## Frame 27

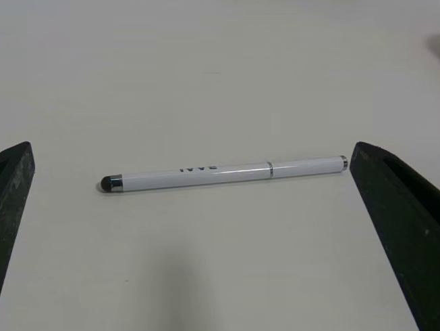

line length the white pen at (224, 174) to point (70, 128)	3.8 in
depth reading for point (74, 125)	10.1 in
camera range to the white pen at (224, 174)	9.4 in
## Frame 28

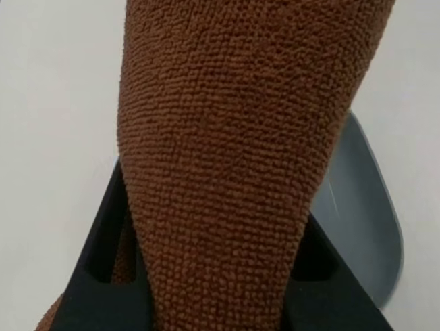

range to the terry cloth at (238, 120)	2.8 in
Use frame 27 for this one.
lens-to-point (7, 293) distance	6.9 in
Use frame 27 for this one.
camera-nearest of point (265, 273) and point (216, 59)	Point (265, 273)
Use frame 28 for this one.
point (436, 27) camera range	10.3 in
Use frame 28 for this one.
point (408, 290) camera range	8.2 in
